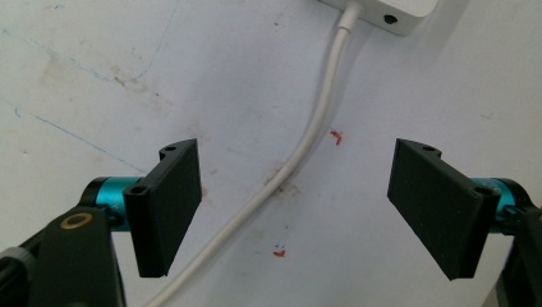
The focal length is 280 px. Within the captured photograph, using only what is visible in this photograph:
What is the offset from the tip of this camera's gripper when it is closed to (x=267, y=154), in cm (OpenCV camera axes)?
(-1.2, -0.7, 9.5)

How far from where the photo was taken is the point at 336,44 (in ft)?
0.614

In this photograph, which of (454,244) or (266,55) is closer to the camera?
(454,244)

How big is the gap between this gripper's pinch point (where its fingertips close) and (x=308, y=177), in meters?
0.095

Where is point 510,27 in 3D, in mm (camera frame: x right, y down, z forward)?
(162, -85, 186)

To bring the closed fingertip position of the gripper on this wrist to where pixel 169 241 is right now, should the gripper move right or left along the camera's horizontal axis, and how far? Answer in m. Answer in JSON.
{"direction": "left", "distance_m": 0.039}

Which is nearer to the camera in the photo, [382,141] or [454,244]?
[454,244]

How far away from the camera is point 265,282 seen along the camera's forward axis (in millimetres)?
214

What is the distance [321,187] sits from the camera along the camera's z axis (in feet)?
0.675

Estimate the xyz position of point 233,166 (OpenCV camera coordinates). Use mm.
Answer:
(-29, 10, 212)

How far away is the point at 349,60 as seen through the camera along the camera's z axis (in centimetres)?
19.9

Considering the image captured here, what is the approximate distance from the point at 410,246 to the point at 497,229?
0.141 meters

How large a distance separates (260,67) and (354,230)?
5.51 inches

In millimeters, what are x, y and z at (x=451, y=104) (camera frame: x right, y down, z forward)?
(126, -35, 193)

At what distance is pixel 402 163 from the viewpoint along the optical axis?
0.111 metres

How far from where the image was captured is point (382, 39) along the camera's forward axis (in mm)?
195

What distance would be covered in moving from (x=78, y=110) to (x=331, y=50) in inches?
8.02

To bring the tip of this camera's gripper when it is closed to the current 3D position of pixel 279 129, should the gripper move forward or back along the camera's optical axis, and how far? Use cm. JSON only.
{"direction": "forward", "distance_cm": 9.3}

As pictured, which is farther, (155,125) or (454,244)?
(155,125)

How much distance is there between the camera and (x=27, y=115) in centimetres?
22.8

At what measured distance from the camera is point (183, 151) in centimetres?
9.6

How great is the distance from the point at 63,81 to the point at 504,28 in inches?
12.99

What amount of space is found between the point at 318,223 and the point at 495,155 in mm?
132

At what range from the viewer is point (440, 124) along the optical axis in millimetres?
194

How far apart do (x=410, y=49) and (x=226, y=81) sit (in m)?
0.134
